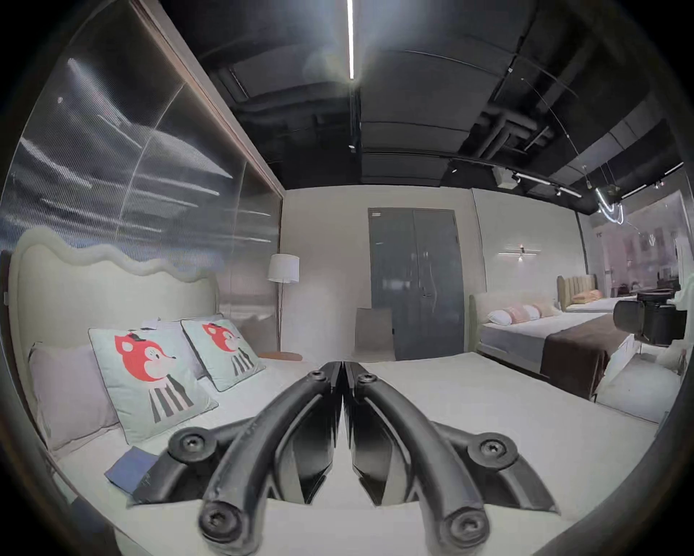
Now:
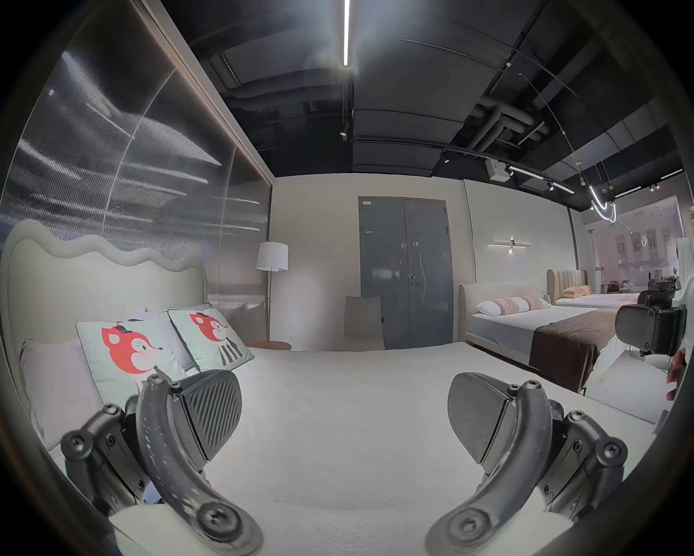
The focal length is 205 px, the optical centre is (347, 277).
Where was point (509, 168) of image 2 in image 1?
[516, 175]
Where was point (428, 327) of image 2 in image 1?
[439, 337]
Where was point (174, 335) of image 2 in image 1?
[187, 344]
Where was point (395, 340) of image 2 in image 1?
[406, 351]
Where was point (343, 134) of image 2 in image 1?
[351, 146]
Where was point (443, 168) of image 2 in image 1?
[451, 178]
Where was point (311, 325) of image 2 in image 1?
[322, 336]
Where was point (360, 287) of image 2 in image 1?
[371, 298]
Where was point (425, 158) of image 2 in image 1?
[433, 168]
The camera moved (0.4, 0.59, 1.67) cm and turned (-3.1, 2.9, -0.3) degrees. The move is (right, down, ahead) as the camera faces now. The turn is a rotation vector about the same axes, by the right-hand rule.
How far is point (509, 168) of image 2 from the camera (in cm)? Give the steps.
Same point in image 1: (516, 175)
Lens distortion: too large to triangulate
Depth by eye ≈ 214.0 cm
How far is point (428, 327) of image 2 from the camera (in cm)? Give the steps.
Same point in image 1: (439, 337)
Lens distortion: too large to triangulate
Depth by eye ≈ 289.7 cm
